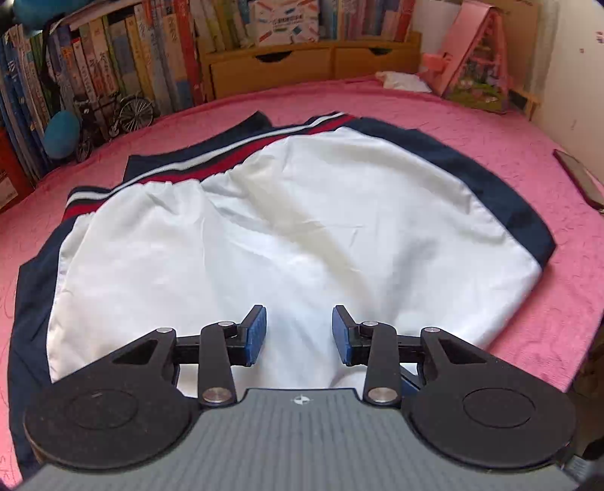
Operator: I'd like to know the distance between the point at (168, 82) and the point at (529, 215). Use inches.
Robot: 21 in
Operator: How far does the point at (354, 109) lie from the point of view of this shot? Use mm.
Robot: 406 mm
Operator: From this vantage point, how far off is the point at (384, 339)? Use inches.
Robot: 3 in
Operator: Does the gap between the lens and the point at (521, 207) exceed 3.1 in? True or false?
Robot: True
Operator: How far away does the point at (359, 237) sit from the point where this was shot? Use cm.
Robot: 19 cm
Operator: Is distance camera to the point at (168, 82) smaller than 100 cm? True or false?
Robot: True
